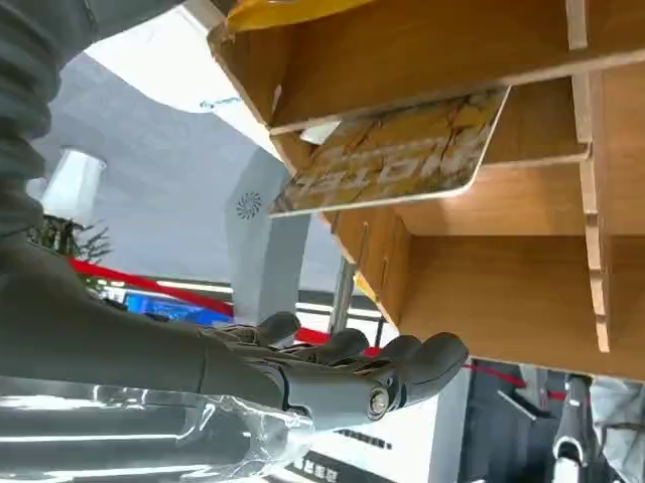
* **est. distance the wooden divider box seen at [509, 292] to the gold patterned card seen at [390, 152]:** 125mm
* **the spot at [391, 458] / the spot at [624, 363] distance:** 5424mm
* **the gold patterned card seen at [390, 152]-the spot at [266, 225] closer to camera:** The gold patterned card seen at [390, 152]
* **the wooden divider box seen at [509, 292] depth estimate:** 201mm
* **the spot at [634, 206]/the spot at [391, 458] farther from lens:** The spot at [391, 458]
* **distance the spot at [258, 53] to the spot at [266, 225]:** 1117mm
